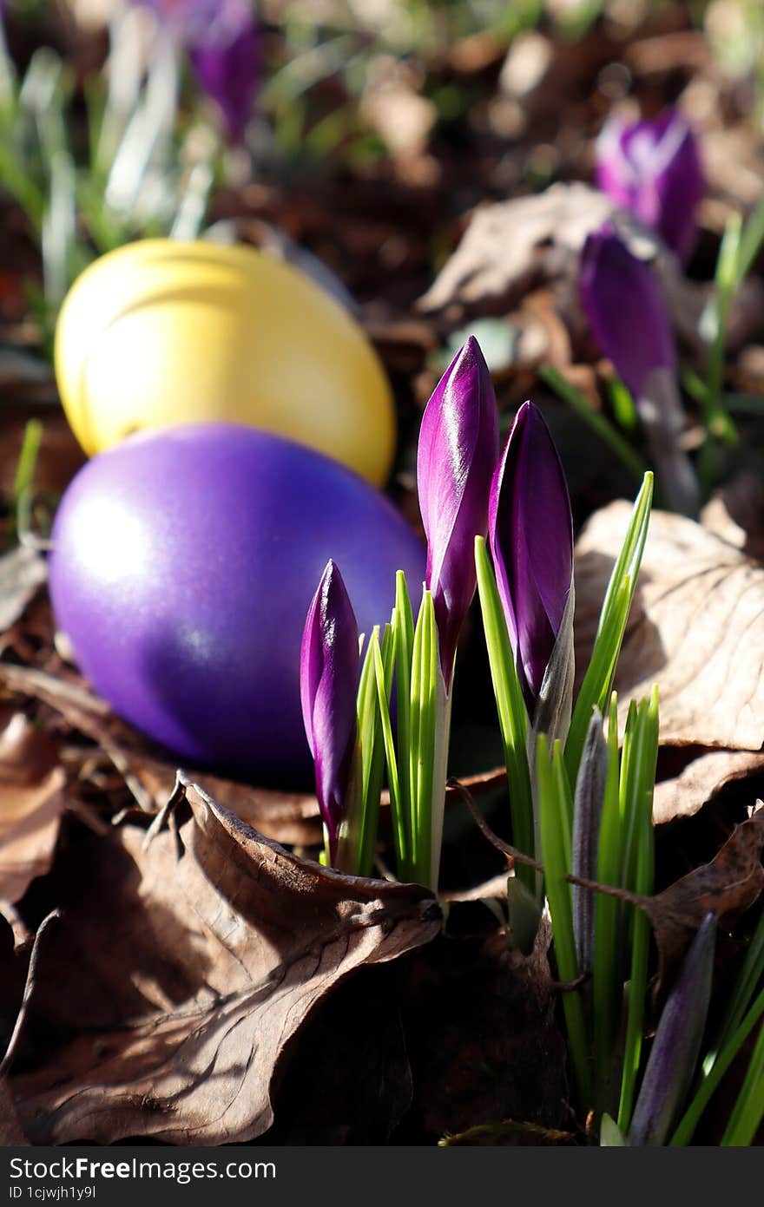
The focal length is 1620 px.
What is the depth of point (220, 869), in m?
0.203
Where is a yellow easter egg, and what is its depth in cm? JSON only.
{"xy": [219, 352], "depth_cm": 26.8}
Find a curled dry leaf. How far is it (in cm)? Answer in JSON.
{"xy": [194, 977], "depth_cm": 20.4}
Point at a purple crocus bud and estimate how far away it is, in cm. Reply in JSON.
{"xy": [455, 488], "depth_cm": 18.2}
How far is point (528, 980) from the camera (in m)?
0.193
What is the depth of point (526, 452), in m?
0.177
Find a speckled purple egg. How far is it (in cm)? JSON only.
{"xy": [216, 583], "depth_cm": 23.0}
